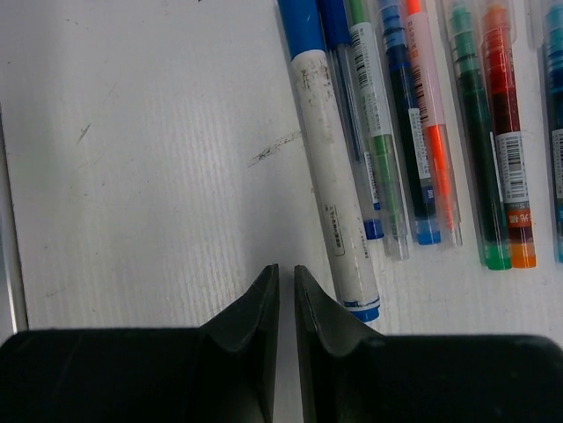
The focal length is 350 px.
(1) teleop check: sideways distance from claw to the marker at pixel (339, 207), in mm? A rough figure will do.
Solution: Right: 23 mm
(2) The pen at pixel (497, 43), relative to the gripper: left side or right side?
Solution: Right
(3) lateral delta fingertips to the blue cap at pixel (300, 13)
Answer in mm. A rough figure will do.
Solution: Right: 6 mm
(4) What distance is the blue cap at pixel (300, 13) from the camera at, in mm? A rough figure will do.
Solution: Roughly 142 mm
